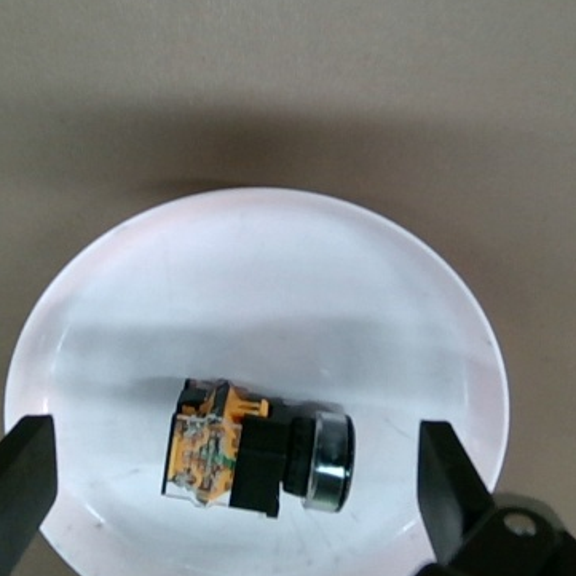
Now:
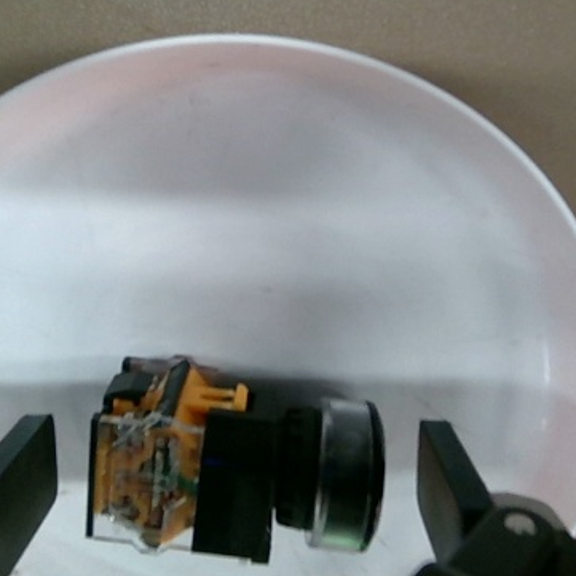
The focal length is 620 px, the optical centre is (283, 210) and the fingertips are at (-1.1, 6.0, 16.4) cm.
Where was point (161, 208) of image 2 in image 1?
[217, 283]
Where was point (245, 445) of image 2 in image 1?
[266, 439]
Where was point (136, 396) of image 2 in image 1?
[196, 404]
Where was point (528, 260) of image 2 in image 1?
[455, 326]
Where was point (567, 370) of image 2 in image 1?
[478, 399]
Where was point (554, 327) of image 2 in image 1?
[470, 370]
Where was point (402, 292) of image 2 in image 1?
[371, 343]
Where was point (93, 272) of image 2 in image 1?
[170, 321]
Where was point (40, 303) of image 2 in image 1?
[134, 340]
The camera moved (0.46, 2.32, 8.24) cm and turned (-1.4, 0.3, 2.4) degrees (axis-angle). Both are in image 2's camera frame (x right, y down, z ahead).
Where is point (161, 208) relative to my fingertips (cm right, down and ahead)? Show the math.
Match in image 1: (217, 283)
Lens distortion: small
With the camera's turn undone = (217, 283) rotated by (1.4, -0.3, -2.4) degrees = (217, 270)
Shift in y = 270 - 208 = 62 px
Pixels from centre = 270 - 210 = 60 px
Depth = (focal length * move down - pixels from centre * move ahead) / shift = (620 * 2.32 - 60 * 8.24) / 62 = (1438.4 - 494.4) / 62 = 944 / 62 = 15.2 cm
Right of the camera = (x - centre x) * depth / focal length = (161 - 283) * 15.2 / 620 = -3.0 cm
Down from the camera = (y - centre y) * depth / focal length = (208 - 210) * 15.2 / 620 = 0.0 cm
From the fingertips = (right, down, depth) - fingertips = (-3.0, 0.0, 15.2) - (-1.1, 6.0, 16.4) = (-1.9, -6.0, -1.2) cm
If I closed now, would that point be between the fingertips? no
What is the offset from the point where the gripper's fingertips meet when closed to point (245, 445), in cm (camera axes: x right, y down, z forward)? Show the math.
Match in image 1: (266, 439)
Lens distortion: small
With the camera's turn undone = (266, 439) rotated by (1.4, -0.3, -2.4) degrees = (272, 423)
Shift in x = 272 - 245 = 27 px
Pixels from centre = 272 - 283 = -11 px
Depth = (focal length * move right - pixels from centre * move ahead) / shift = (620 * 0.46 - (-11) * 8.24) / 27 = (285.2 - (-90.64)) / 27 = 375.84 / 27 = 13.9 cm
Right of the camera = (x - centre x) * depth / focal length = (245 - 283) * 13.9 / 620 = -0.9 cm
Down from the camera = (y - centre y) * depth / focal length = (445 - 210) * 13.9 / 620 = 5.3 cm
From the fingertips = (right, down, depth) - fingertips = (-0.9, 5.3, 13.9) - (-1.1, 6.0, 16.4) = (0.2, -0.7, -2.5) cm
If I closed now, would that point be between the fingertips? yes
